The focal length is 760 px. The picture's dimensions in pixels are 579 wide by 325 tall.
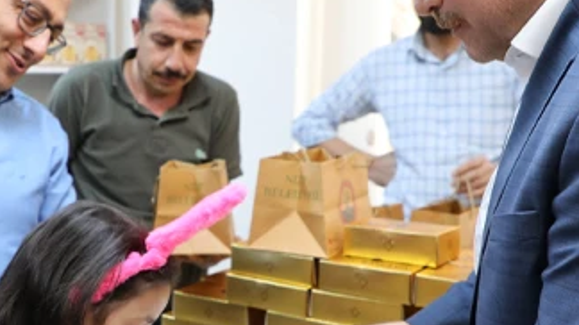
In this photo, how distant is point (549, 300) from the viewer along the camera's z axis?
77 cm

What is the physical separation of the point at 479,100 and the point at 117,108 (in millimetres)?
1220

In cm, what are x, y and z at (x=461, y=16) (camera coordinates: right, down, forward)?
(21, -18, 99)

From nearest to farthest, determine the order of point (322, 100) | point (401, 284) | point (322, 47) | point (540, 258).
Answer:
1. point (540, 258)
2. point (401, 284)
3. point (322, 100)
4. point (322, 47)

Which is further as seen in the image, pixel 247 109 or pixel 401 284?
pixel 247 109

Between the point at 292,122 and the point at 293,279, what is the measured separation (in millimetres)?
1528

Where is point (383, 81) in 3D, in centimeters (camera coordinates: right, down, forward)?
(33, -29, 279)

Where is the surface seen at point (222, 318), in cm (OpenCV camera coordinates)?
(-16, 37, 181)

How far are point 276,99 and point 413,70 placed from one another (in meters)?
0.72

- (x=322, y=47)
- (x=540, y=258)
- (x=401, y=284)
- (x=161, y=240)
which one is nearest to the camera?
(x=540, y=258)

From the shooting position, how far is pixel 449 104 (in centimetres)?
269

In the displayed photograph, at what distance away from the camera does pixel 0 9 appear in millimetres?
1366

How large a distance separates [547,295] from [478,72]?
198 cm

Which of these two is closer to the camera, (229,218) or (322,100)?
(229,218)

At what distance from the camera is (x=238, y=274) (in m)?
1.78

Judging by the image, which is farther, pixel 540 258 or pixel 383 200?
pixel 383 200

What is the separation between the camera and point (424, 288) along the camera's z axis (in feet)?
5.25

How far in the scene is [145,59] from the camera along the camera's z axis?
2311 millimetres

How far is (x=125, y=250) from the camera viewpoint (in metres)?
1.18

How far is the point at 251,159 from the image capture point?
331 centimetres

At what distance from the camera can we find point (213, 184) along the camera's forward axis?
1962mm

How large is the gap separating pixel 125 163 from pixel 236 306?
730 mm

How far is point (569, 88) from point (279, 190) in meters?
1.03
